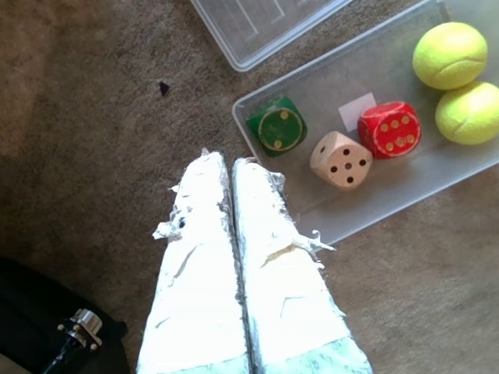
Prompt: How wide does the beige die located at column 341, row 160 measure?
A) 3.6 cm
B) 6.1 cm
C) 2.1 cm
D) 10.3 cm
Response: B) 6.1 cm

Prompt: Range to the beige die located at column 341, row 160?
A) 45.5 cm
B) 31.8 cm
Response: A) 45.5 cm

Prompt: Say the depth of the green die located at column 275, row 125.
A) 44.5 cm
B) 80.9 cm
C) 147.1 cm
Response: A) 44.5 cm

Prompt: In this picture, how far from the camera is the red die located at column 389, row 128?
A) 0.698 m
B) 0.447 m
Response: B) 0.447 m

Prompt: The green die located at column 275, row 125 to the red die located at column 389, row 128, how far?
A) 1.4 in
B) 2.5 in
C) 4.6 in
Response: C) 4.6 in

